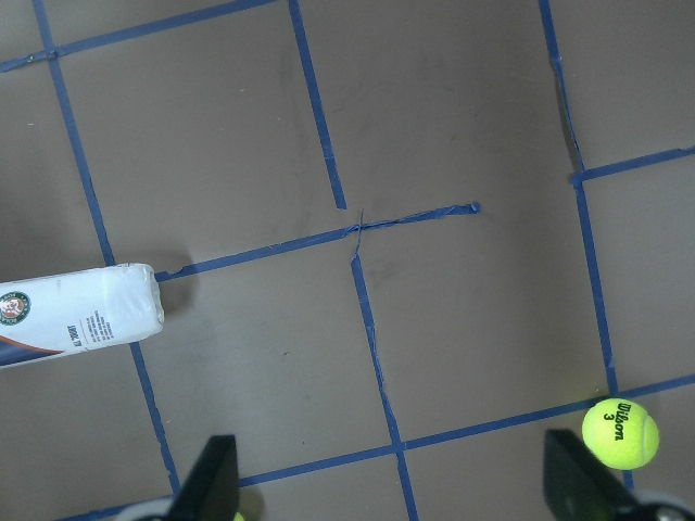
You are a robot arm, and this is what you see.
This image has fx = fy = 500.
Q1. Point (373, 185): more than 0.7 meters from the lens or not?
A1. No.

